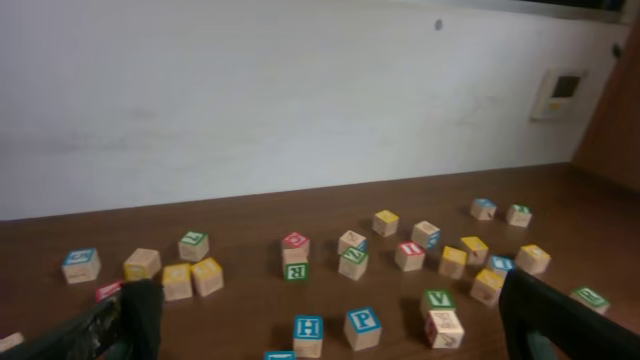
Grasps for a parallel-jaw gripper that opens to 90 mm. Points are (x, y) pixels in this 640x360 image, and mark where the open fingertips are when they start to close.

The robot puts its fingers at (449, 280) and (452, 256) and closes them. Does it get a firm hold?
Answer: Yes

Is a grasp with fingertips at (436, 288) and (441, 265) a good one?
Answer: No

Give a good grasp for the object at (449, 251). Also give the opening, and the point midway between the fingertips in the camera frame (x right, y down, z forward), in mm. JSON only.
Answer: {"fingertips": [[432, 261], [468, 273]], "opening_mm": 53, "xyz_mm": [198, 132, 493]}

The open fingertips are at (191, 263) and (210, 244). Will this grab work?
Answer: Yes

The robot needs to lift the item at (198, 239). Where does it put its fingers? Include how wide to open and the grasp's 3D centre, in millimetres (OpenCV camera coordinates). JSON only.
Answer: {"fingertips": [[183, 268], [215, 240]], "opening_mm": 70, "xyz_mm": [-178, 108, 482]}

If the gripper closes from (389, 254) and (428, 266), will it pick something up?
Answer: Yes

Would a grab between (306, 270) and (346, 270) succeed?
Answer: No

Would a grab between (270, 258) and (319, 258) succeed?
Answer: Yes

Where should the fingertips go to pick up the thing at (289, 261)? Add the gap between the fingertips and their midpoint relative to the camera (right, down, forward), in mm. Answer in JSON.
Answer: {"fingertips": [[276, 261], [315, 260]], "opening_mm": 58, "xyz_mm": [-37, 119, 483]}

